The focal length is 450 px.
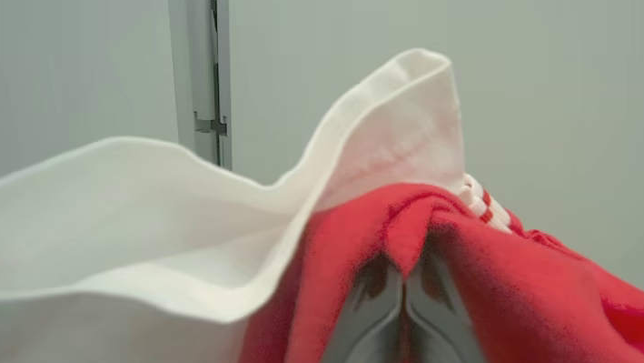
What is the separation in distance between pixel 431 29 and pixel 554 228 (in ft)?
0.943

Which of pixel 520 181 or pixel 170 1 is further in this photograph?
pixel 170 1

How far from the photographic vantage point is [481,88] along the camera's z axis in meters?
0.524

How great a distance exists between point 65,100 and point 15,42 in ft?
0.240

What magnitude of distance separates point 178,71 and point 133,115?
87 millimetres

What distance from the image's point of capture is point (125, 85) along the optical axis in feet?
1.927

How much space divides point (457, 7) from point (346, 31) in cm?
15.6

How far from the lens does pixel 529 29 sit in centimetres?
47.9

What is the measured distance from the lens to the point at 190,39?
2.291ft

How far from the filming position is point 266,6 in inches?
26.57

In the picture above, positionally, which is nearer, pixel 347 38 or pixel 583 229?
pixel 583 229

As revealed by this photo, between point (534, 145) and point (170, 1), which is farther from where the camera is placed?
point (170, 1)

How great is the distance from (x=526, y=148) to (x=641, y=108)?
12.8 cm

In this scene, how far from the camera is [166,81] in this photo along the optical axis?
0.629m

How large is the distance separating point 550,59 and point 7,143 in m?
0.584

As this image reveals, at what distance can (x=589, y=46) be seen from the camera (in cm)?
44.8

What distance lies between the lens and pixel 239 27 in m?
0.716

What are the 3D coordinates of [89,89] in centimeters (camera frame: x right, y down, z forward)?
(-26.4, -10.4, 55.4)

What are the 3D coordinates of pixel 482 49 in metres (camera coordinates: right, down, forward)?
(0.190, -0.157, 0.514)

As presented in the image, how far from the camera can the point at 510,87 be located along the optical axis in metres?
0.505

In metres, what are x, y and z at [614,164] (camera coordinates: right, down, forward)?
(0.327, -0.020, 0.457)
